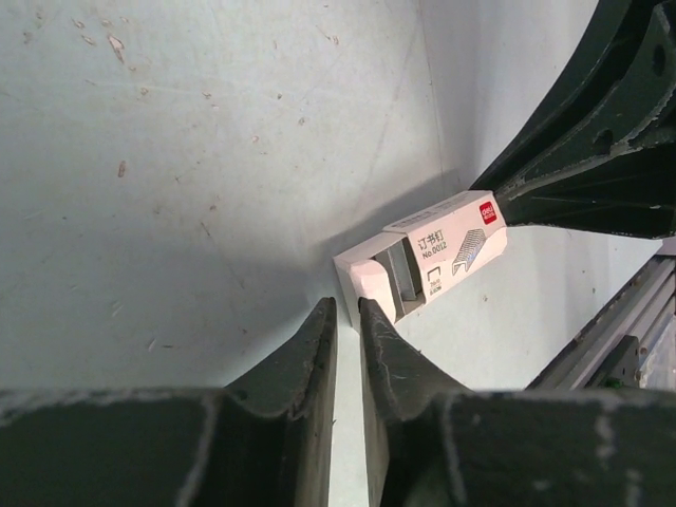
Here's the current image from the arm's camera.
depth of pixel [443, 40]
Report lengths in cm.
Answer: 20.0 cm
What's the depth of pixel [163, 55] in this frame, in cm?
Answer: 11.7 cm
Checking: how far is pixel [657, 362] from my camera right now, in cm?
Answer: 49.6 cm
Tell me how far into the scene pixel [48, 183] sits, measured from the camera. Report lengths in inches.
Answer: 4.0 in
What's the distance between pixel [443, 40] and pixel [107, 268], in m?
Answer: 0.168 m
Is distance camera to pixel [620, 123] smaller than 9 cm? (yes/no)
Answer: No
